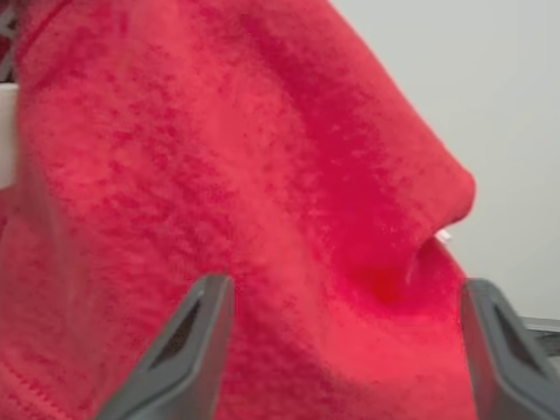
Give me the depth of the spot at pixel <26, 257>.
0.136 meters
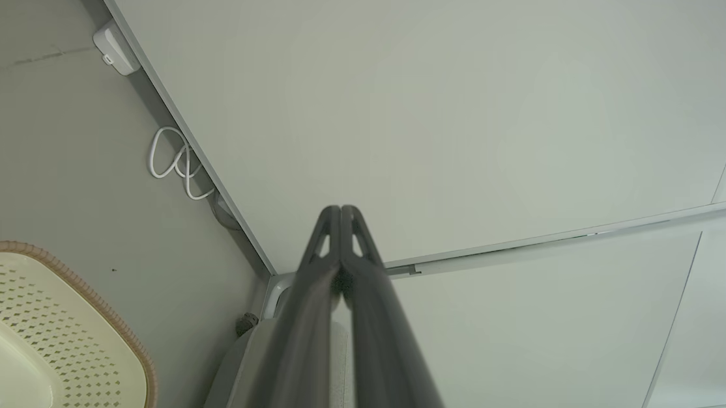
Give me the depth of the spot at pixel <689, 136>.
0.676 meters
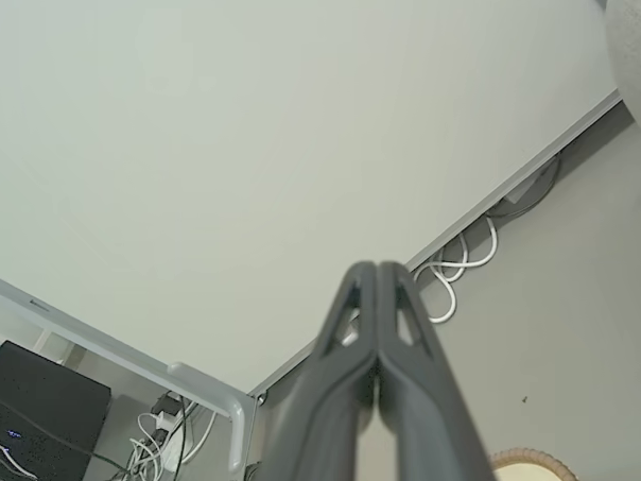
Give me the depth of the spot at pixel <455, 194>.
0.795 meters
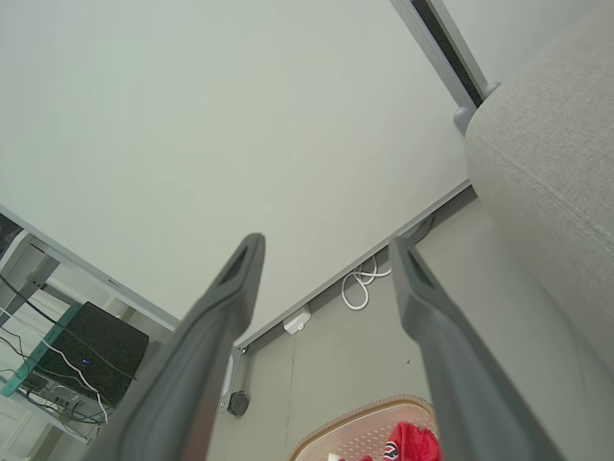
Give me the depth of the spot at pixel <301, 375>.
0.836 meters
